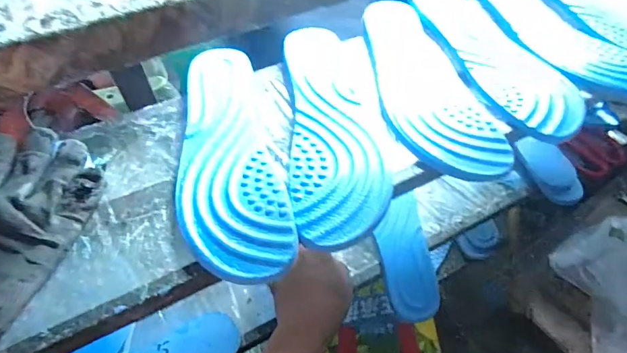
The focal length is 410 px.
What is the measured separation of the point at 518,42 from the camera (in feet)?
1.513

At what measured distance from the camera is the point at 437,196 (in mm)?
553

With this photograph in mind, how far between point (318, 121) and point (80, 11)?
10.21 inches

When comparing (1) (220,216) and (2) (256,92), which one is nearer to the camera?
(1) (220,216)

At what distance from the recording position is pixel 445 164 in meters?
0.353

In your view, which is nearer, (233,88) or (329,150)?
(329,150)

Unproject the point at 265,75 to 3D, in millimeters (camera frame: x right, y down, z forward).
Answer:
(-50, -106, 430)

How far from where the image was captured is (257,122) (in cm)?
39.3

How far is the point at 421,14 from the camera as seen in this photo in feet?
1.557

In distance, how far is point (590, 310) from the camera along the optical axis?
1.436ft

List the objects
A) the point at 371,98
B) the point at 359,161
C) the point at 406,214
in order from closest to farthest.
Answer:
the point at 359,161, the point at 371,98, the point at 406,214

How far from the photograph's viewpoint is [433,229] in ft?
1.735

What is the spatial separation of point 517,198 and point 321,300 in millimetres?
323

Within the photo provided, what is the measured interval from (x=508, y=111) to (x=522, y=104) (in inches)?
0.74

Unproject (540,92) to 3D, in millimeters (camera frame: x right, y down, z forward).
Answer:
(225, -83, 395)

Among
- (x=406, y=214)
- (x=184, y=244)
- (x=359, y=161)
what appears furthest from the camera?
(x=406, y=214)

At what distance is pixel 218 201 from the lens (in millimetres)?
331

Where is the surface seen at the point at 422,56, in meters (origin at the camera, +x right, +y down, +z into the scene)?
(0.119, -0.131, 0.442)

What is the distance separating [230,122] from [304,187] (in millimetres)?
108

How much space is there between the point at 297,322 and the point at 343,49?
29.2 centimetres

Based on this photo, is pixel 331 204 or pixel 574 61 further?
pixel 574 61

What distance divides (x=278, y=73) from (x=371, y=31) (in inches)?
4.67

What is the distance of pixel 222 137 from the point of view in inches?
14.85
